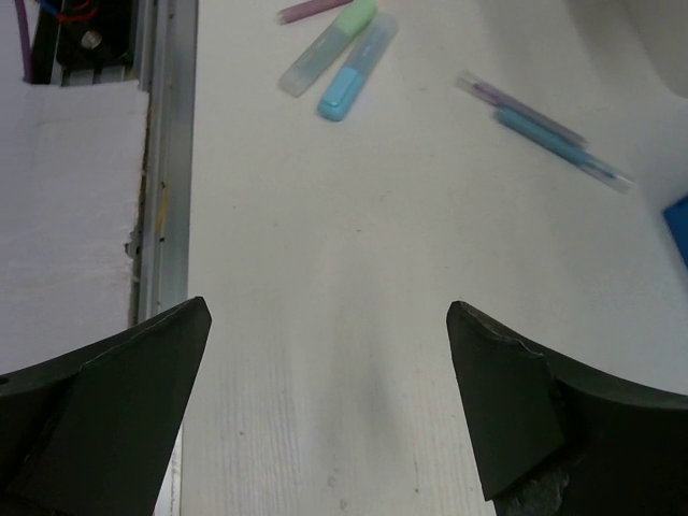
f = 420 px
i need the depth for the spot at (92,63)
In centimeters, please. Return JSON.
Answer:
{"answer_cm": 39.0}
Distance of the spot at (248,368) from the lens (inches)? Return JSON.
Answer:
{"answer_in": 11.8}
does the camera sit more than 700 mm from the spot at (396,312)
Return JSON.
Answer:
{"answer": false}
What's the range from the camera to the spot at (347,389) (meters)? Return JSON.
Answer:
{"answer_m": 0.291}
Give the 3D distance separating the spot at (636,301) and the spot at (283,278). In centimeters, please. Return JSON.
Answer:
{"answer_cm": 25.8}
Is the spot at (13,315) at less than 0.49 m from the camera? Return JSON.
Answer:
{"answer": true}
